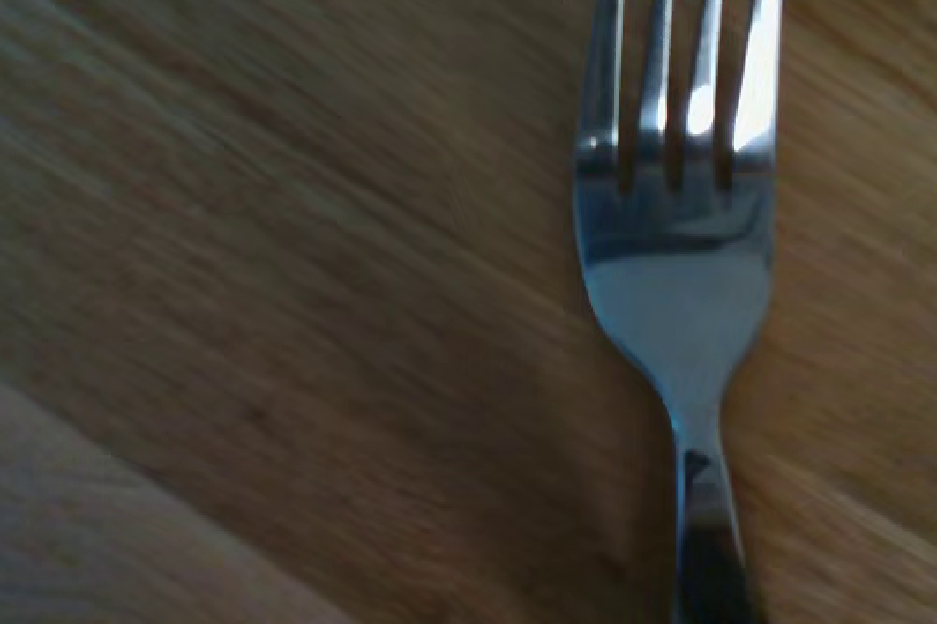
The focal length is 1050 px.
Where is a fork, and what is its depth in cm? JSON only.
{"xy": [674, 258], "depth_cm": 14.5}
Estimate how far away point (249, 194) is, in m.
0.150
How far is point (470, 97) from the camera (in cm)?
15.1
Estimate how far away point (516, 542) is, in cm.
14.8
